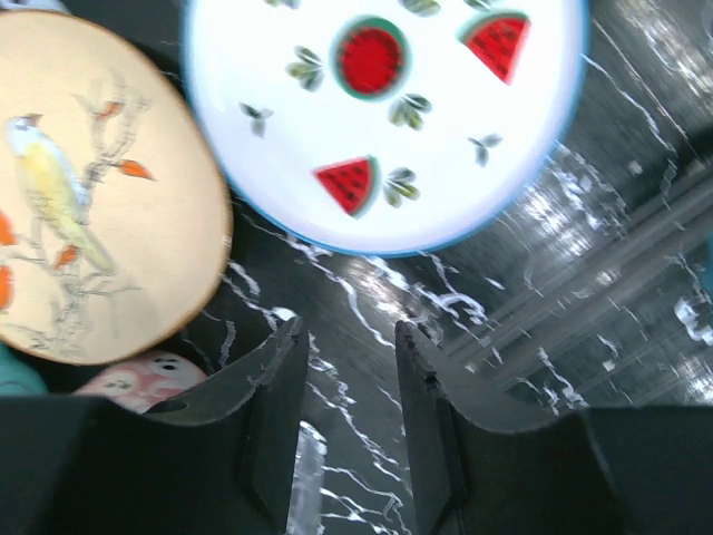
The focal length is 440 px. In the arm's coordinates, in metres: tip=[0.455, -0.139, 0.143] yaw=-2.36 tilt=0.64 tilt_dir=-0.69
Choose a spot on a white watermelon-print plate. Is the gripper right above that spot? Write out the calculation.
White watermelon-print plate: at (377, 125)
Where the gripper would land: (369, 256)
Gap right in the picture: about 0.003 m
Gap up in the picture: about 0.077 m
Picture right, in the arm's axes = (cos(yaw), sin(yaw)) = (cos(-2.36), sin(-2.36)) = (-0.710, -0.704)
Picture up, in the arm's axes = (-sin(yaw), cos(yaw)) = (0.704, -0.710)
Move = gap right * picture right + gap up * picture up = 0.003 * (-0.710, -0.704) + 0.077 * (0.704, -0.710) = (0.052, -0.057) m
New position = tip + move = (0.455, -0.139) + (0.052, -0.057) = (0.507, -0.196) m
Distance to move = sqrt(0.052^2 + (-0.057)^2) = 0.077 m
Lined up (within 0.02 m)? 0.077 >= 0.02, so no
